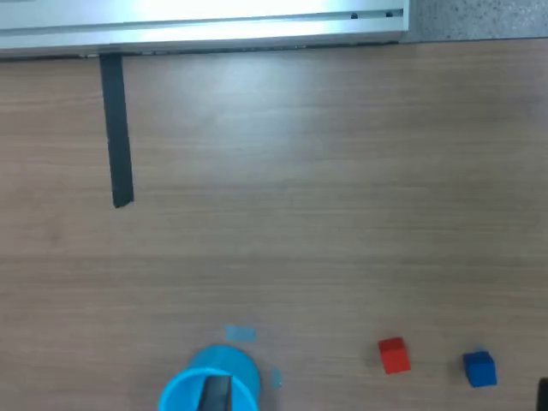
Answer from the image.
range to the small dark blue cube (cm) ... 52.6
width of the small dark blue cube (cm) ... 2.8
